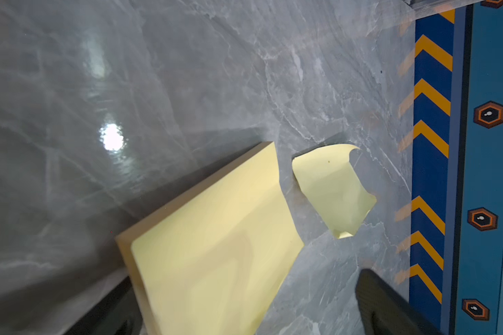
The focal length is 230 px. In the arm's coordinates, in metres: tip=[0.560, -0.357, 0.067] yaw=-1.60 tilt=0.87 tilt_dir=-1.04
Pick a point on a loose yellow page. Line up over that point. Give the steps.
Loose yellow page: pixel (334, 189)
Spot straight below the gripper: (220, 261)
Offset right in the picture ≈ 0.138 m
Offset up in the picture ≈ 0.011 m
Picture right, in the arm's axes = (cos(yaw), sin(yaw)) = (cos(-1.60), sin(-1.60)) = (-0.029, -1.000)
Picture up, in the arm's axes = (-sin(yaw), cos(yaw)) = (1.000, -0.029)
Move = offset right × picture right + offset up × picture up = 0.138 × (-0.029, -1.000) + 0.011 × (1.000, -0.029) = (0.007, -0.138) m
Goal = tip + move = (0.560, -0.357) + (0.007, -0.138) = (0.567, -0.495) m
Length of the move = √(0.007² + (-0.138)²) = 0.138 m
Lined up before moving (within 0.02 m)? 0.138 ≥ 0.02, so no
